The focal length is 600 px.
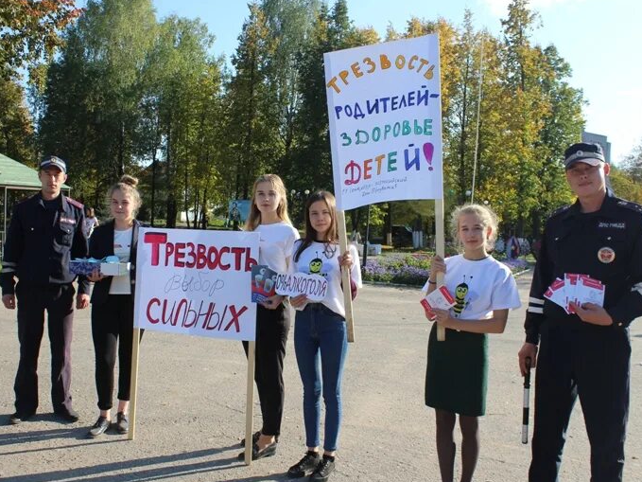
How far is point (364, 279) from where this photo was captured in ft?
62.1

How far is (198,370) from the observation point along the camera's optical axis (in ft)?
22.1

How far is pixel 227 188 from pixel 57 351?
1489 inches

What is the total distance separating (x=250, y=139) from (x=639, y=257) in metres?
37.3

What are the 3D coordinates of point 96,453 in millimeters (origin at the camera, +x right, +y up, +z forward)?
(-1648, -1557, 4306)

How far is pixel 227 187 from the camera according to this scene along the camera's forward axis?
139 feet

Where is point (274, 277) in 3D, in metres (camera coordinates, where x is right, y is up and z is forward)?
(-0.33, -0.26, 4.23)

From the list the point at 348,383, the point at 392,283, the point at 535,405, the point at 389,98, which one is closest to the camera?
the point at 535,405

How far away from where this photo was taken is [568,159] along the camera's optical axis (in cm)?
331

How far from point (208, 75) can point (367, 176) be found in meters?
42.5

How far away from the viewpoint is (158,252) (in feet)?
15.5

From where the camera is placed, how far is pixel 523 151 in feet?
97.2

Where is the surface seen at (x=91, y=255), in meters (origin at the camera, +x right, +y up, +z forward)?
(-1.93, -0.12, 4.93)

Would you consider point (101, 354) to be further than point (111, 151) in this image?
No

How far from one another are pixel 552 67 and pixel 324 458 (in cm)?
4211

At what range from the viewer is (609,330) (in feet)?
10.3

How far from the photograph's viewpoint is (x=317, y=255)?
418 cm

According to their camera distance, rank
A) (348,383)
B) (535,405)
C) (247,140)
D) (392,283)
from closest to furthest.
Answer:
(535,405), (348,383), (392,283), (247,140)

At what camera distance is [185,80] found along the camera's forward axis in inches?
1679

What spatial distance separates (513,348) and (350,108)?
559cm

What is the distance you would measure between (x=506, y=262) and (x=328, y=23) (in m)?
21.9

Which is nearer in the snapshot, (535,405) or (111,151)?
(535,405)

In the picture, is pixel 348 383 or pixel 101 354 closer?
pixel 101 354
